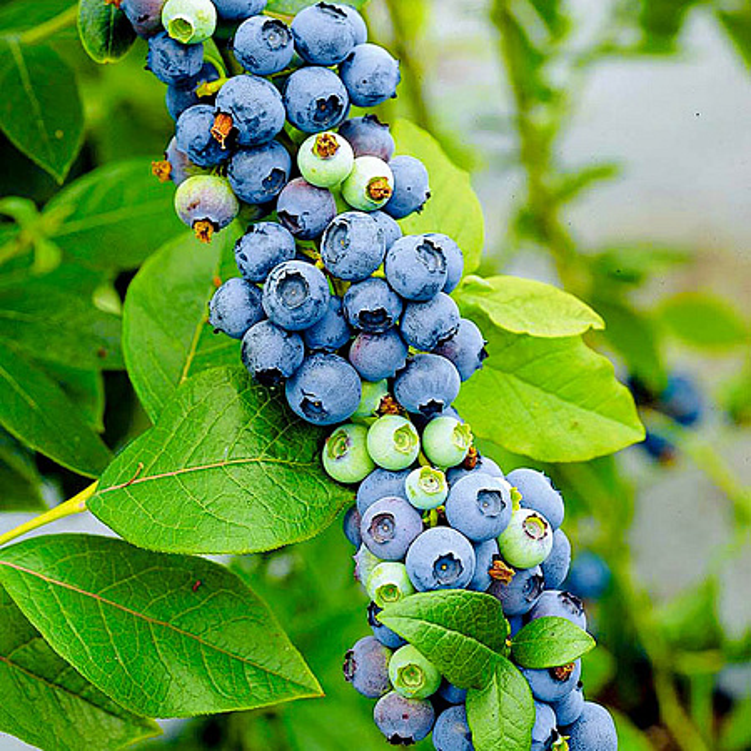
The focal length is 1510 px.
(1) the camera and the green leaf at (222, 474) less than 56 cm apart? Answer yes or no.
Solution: yes
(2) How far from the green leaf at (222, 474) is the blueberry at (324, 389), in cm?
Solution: 3.5 cm
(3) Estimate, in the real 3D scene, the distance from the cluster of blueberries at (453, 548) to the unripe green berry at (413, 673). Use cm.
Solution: 3.1 cm
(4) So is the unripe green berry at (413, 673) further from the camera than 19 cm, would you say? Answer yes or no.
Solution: yes
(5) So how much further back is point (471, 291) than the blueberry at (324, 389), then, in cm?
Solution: 6.4 cm
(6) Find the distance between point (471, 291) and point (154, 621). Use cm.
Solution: 11.5 cm
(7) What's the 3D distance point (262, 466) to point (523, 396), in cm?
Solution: 8.6 cm
